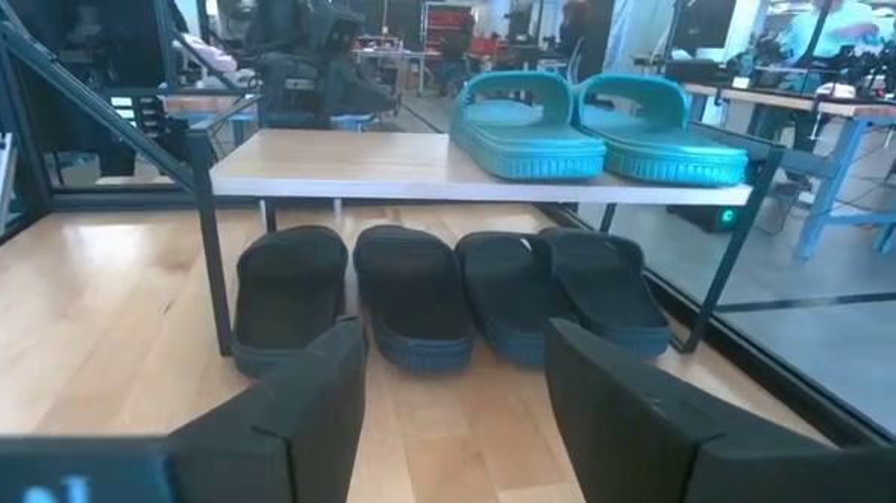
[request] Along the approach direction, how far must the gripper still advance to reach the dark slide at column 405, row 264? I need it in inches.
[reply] 15.2 in
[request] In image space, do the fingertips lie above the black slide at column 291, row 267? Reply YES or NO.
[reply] NO
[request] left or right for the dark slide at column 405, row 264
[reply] Left
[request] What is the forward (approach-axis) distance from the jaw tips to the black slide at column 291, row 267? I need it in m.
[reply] 0.344 m
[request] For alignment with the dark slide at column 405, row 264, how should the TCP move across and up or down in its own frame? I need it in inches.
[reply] Left by 0.6 in, then down by 4.5 in
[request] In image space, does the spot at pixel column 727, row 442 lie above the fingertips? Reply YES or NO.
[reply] NO
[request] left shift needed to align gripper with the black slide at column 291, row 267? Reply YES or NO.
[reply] YES
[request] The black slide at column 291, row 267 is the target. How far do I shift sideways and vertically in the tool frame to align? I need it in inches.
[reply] Left by 4.8 in, then down by 4.1 in
